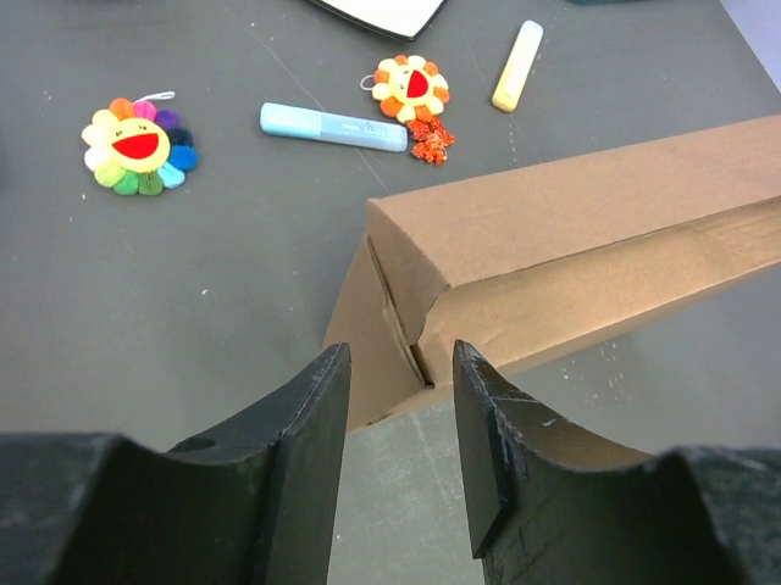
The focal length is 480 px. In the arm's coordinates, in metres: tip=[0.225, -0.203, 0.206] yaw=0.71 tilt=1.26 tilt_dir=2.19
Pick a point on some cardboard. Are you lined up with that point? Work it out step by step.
Cardboard: at (538, 262)
Where the gripper would land if it went straight down: (325, 421)
Gap right in the picture ≈ 0.038 m
Gap up in the picture ≈ 0.026 m
Picture right, in the arm's axes = (cos(yaw), sin(yaw)) = (cos(0.71), sin(0.71)) = (0.758, 0.652)
Picture up, in the arm's axes = (-sin(yaw), cos(yaw)) = (-0.652, 0.758)
Move = gap right × picture right + gap up × picture up = 0.038 × (0.758, 0.652) + 0.026 × (-0.652, 0.758) = (0.012, 0.044) m
Target = tip + move = (0.225, -0.203) + (0.012, 0.044) = (0.237, -0.159) m
Length of the move = √(0.012² + 0.044²) = 0.046 m
Lined up (within 0.02 m)? 0.046 ≥ 0.02, so no
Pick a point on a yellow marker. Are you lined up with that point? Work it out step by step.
Yellow marker: at (519, 63)
Where the gripper would land if it went straight down: (325, 421)
Gap right in the picture ≈ 0.164 m
Gap up in the picture ≈ 0.340 m
Picture right, in the arm's axes = (cos(yaw), sin(yaw)) = (cos(0.71), sin(0.71)) = (0.758, 0.652)
Picture up, in the arm's axes = (-sin(yaw), cos(yaw)) = (-0.652, 0.758)
Move = gap right × picture right + gap up × picture up = 0.164 × (0.758, 0.652) + 0.340 × (-0.652, 0.758) = (-0.097, 0.365) m
Target = tip + move = (0.225, -0.203) + (-0.097, 0.365) = (0.128, 0.162) m
Length of the move = √((-0.097)² + 0.365²) = 0.378 m
Lined up (within 0.02 m)? 0.378 ≥ 0.02, so no
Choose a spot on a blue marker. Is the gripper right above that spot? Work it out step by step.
Blue marker: at (281, 121)
Where the gripper would land if it went straight down: (325, 421)
Gap right in the picture ≈ -0.051 m
Gap up in the picture ≈ 0.220 m
Picture right, in the arm's axes = (cos(yaw), sin(yaw)) = (cos(0.71), sin(0.71)) = (0.758, 0.652)
Picture up, in the arm's axes = (-sin(yaw), cos(yaw)) = (-0.652, 0.758)
Move = gap right × picture right + gap up × picture up = -0.051 × (0.758, 0.652) + 0.220 × (-0.652, 0.758) = (-0.182, 0.134) m
Target = tip + move = (0.225, -0.203) + (-0.182, 0.134) = (0.043, -0.069) m
Length of the move = √((-0.182)² + 0.134²) = 0.226 m
Lined up (within 0.02 m)? 0.226 ≥ 0.02, so no
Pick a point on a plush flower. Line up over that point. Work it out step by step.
Plush flower: at (142, 152)
Where the gripper would land if it went straight down: (325, 421)
Gap right in the picture ≈ -0.142 m
Gap up in the picture ≈ 0.174 m
Picture right, in the arm's axes = (cos(yaw), sin(yaw)) = (cos(0.71), sin(0.71)) = (0.758, 0.652)
Picture up, in the arm's axes = (-sin(yaw), cos(yaw)) = (-0.652, 0.758)
Move = gap right × picture right + gap up × picture up = -0.142 × (0.758, 0.652) + 0.174 × (-0.652, 0.758) = (-0.221, 0.039) m
Target = tip + move = (0.225, -0.203) + (-0.221, 0.039) = (0.004, -0.164) m
Length of the move = √((-0.221)² + 0.039²) = 0.224 m
Lined up before moving (within 0.02 m)? 0.224 ≥ 0.02, so no
